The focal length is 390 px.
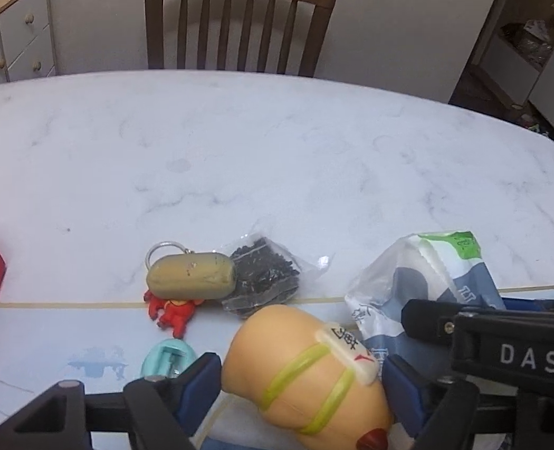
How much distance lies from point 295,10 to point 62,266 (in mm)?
830

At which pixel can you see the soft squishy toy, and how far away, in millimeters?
(308, 380), 123 millimeters

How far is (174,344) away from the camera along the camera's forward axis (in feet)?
0.633

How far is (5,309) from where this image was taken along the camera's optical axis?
204 millimetres

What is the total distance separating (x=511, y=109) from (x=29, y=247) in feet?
8.299

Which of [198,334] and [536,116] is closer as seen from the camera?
[198,334]

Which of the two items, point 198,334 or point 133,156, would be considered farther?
point 133,156

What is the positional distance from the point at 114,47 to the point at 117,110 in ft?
2.445

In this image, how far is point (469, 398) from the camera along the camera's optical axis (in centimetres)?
7.9

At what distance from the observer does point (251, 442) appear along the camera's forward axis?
0.179 meters

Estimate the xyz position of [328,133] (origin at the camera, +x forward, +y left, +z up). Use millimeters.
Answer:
(367, -48, 88)

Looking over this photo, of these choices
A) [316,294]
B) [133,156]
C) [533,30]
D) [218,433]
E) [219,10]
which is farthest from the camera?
[533,30]

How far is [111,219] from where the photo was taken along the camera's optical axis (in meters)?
0.264

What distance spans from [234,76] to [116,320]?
0.992 feet

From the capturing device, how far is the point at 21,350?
0.622 ft

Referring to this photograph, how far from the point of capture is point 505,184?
1.209 feet

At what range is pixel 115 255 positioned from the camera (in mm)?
245

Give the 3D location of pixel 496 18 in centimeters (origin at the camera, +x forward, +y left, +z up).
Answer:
(213.1, -144.6, 148.2)
